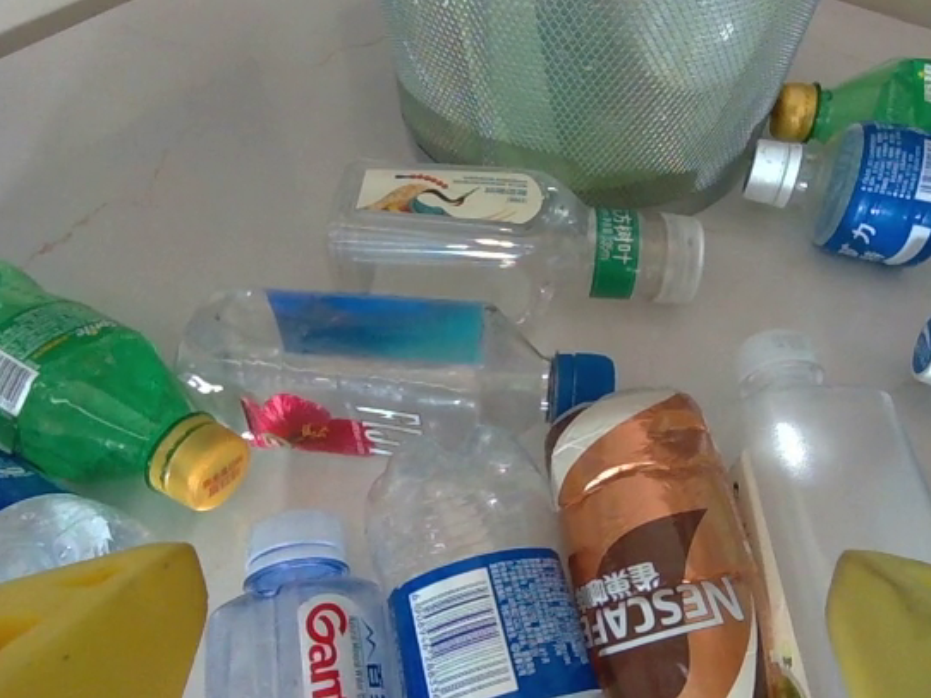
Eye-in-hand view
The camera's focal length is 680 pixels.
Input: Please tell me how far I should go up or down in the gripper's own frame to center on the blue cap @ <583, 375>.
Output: down by 5.3 cm
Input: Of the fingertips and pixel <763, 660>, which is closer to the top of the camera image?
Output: the fingertips
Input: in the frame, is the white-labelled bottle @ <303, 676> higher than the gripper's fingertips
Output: no
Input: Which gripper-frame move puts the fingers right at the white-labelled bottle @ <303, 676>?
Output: left by 5.7 cm, then down by 8.9 cm, then forward by 5.1 cm
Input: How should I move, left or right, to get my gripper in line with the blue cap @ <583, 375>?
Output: right
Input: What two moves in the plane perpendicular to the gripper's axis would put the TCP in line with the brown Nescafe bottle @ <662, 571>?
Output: right by 4.2 cm, then down by 7.2 cm
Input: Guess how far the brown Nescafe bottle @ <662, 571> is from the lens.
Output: 19.1 cm
